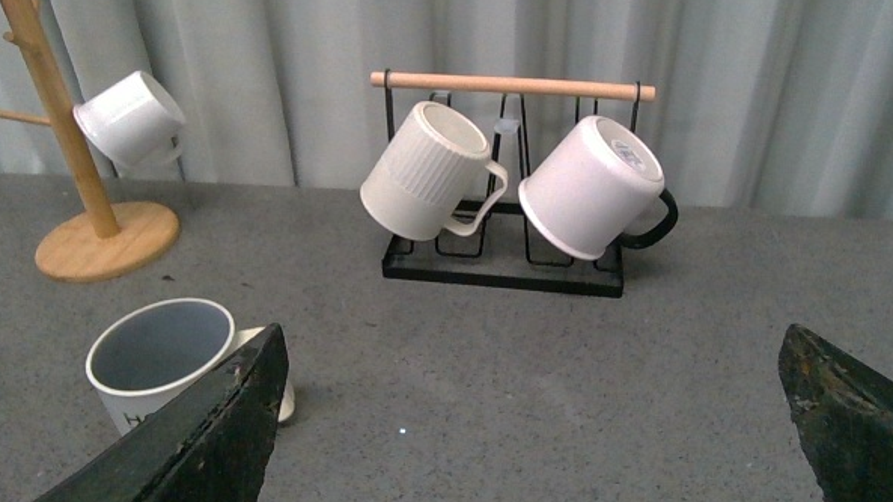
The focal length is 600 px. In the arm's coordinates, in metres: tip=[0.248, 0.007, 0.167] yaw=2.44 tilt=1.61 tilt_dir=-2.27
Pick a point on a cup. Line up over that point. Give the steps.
Cup: at (164, 355)
Going straight down, the gripper lands: below the picture
Gap right in the picture ≈ -0.216 m
Gap up in the picture ≈ 0.221 m
Picture right, in the arm's axes = (cos(yaw), sin(yaw)) = (cos(2.44), sin(2.44)) = (-0.764, 0.645)
Picture up, in the arm's axes = (-sin(yaw), cos(yaw)) = (-0.645, -0.764)
Move = gap right * picture right + gap up * picture up = -0.216 * (-0.764, 0.645) + 0.221 * (-0.645, -0.764) = (0.022, -0.308) m
New position = tip + move = (0.248, 0.007) + (0.022, -0.308) = (0.270, -0.301) m
Length of the move = sqrt(0.022^2 + (-0.308)^2) = 0.309 m
Lined up before the move (within 0.02 m)? 0.309 >= 0.02, so no
